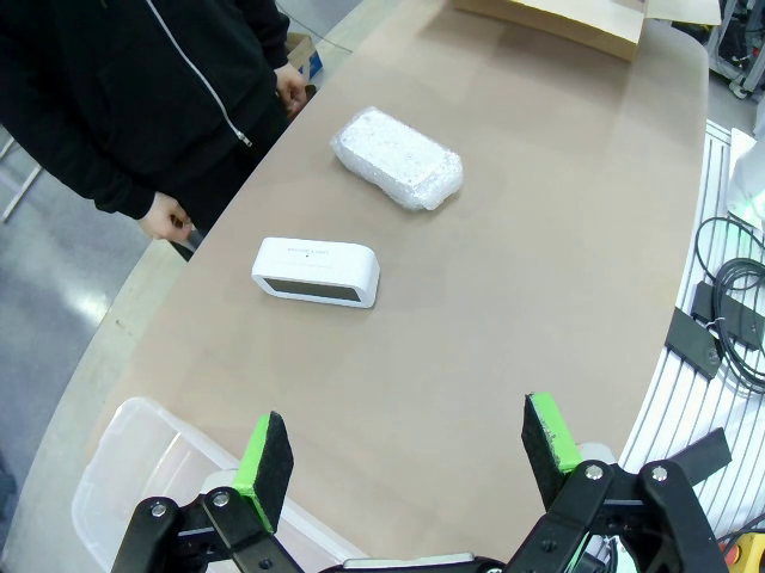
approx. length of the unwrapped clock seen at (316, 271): 14.1 centimetres
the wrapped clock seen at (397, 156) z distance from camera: 50.8 centimetres
